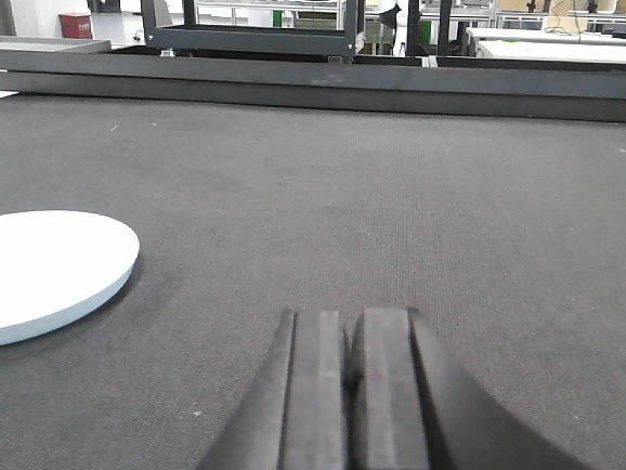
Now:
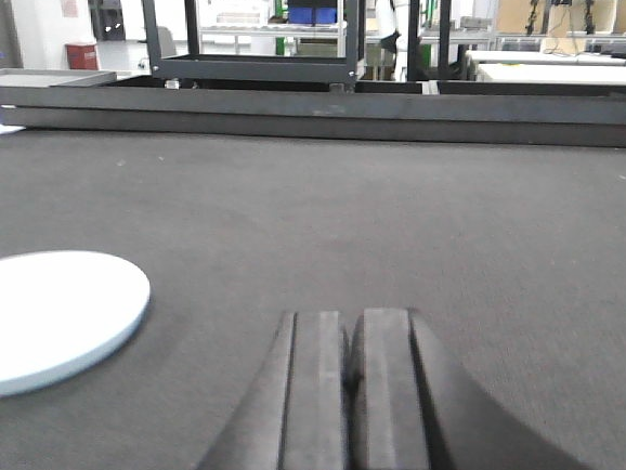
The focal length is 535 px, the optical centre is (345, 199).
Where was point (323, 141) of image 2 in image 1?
[320, 111]
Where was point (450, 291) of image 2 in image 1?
[446, 256]
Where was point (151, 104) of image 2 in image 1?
[145, 71]
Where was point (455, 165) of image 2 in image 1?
[453, 136]
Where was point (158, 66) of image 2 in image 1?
[153, 35]
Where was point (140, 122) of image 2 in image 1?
[133, 89]
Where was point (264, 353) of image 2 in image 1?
[256, 312]
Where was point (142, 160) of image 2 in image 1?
[135, 126]
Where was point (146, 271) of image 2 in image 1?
[137, 231]
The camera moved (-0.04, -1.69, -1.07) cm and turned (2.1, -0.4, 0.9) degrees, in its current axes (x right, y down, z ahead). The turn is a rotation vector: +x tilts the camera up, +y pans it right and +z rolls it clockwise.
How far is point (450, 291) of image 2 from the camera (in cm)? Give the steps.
Same point in image 1: (446, 256)
Lens distortion: small
Without the rotation = (446, 256) rotated by (-2.1, 0.4, -0.9) degrees = (451, 274)
Parallax in y = 274 - 291 = -17 px
Pixels from centre = 274 - 199 = 75 px
Depth = (focal length * move down - pixels from centre * move ahead) / parallax = (535 * (-1.69) - 75 * (-1.07)) / (-17) = (-904.15 - (-80.25)) / (-17) = -823.9 / (-17) = 48.5 cm
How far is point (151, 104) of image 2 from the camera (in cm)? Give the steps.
Same point in image 1: (145, 71)
Lens distortion: small
Without the rotation = (145, 71) rotated by (-2.1, 0.4, -0.9) degrees = (149, 95)
Parallax in y = 95 - 104 = -9 px, too small to triangulate
Depth by eye ~ 105.6 cm
